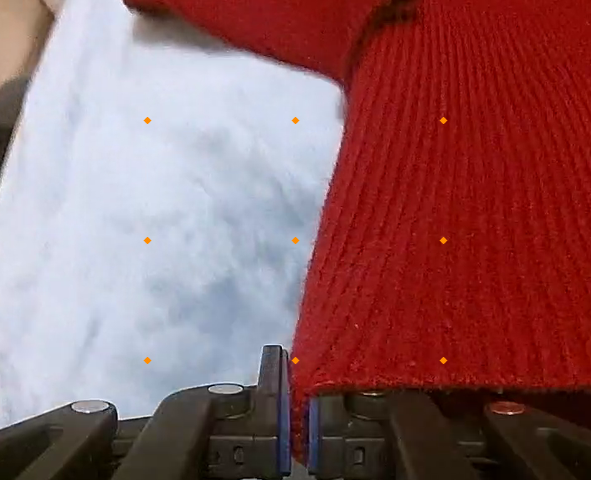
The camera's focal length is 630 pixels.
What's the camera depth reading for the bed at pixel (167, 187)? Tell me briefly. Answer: 35.5 cm.
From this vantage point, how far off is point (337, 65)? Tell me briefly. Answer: Around 36.2 cm.
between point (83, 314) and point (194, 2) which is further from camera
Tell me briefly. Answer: Point (194, 2).
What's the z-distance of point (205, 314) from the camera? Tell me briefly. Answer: About 30.4 cm.
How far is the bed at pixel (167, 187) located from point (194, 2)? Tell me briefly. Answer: About 13.7 cm.
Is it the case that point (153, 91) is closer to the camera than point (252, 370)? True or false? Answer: false
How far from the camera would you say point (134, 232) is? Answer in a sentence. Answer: Point (134, 232) sits about 34.3 cm away.
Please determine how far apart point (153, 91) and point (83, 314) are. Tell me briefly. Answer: About 16.4 cm.
